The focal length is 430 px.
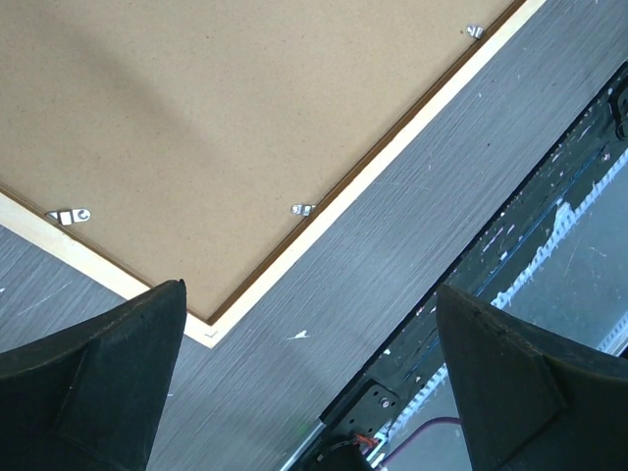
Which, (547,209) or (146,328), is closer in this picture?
(146,328)

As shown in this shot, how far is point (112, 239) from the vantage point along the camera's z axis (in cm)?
26.4

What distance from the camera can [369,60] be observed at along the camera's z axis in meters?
0.302

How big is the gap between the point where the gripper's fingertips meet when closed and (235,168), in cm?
15.8

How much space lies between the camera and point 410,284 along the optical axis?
0.434m

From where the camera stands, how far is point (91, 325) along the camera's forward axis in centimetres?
10.0

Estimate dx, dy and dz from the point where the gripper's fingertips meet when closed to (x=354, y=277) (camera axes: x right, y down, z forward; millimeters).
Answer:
(39, 20, 243)

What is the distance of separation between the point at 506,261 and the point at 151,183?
407mm

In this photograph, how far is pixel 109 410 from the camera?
9.4 cm

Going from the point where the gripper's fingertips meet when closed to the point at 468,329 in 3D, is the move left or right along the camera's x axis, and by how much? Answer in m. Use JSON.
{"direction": "right", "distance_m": 0.044}

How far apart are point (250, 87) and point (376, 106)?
0.328 ft

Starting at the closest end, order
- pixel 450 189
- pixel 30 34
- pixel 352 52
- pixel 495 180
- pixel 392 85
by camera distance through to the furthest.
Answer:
pixel 30 34 < pixel 352 52 < pixel 392 85 < pixel 450 189 < pixel 495 180

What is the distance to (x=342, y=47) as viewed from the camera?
28.9cm

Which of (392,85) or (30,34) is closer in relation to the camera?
(30,34)

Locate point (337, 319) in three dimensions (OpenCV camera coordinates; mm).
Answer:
(22, 80, 403)

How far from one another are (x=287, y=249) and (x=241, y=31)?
15.0cm

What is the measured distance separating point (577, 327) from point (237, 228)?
0.614 metres

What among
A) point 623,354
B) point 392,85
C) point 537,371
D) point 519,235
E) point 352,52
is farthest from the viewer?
point 623,354

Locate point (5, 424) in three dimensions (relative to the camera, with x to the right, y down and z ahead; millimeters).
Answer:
(-46, 28, 63)

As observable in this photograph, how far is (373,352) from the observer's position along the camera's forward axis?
1.475 feet

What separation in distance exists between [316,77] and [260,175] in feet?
0.251

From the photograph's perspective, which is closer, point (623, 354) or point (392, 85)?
point (392, 85)

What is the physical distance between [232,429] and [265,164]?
10.04 inches

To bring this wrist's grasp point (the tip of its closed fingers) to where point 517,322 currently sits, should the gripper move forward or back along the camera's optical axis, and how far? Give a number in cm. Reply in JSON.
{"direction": "back", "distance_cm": 4.8}

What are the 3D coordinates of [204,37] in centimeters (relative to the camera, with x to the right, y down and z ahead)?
(-6.3, -11.5, 24.6)

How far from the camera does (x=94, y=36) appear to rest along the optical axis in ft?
0.725

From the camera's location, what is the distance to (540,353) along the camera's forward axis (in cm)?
8.2
